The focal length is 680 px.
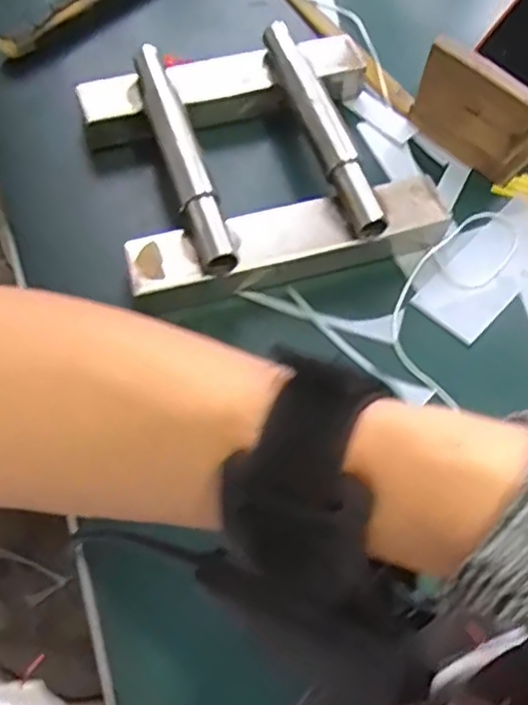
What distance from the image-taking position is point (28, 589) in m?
0.973

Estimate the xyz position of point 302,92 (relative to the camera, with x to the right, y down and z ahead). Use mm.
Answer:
(25, -166, 430)

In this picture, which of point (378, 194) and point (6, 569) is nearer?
point (378, 194)

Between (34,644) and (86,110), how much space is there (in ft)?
2.629

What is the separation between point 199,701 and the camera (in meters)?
0.296

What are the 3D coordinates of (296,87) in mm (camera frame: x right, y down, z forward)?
(21, -170, 433)

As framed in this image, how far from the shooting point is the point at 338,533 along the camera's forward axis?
14.9 centimetres

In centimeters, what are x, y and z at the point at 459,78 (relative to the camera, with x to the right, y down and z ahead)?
(12.4, -17.4, 43.1)

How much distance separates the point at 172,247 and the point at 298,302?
81 mm

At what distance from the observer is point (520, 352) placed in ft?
1.311

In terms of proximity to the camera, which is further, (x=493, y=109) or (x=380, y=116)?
(x=380, y=116)

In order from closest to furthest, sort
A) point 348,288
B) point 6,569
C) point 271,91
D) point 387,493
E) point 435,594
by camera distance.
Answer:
point 387,493 → point 435,594 → point 348,288 → point 271,91 → point 6,569

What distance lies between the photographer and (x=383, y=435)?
0.146 meters

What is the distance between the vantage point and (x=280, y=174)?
518 millimetres

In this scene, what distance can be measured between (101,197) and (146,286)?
0.412ft

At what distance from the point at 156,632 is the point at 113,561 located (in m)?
0.040

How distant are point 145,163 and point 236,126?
0.226 ft

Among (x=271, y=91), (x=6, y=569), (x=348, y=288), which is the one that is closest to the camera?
(x=348, y=288)

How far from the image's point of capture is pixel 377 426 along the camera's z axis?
5.80 inches

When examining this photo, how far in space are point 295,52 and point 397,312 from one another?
189 millimetres

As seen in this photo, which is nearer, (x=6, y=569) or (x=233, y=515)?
(x=233, y=515)

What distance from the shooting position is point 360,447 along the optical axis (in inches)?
5.78

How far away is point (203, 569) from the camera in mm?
209
